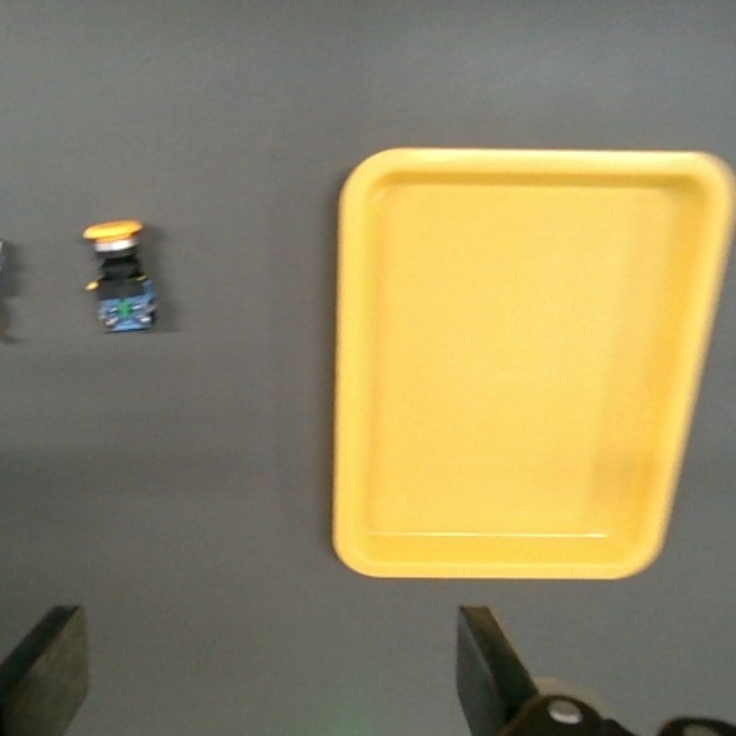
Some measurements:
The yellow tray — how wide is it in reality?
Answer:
approximately 26.7cm
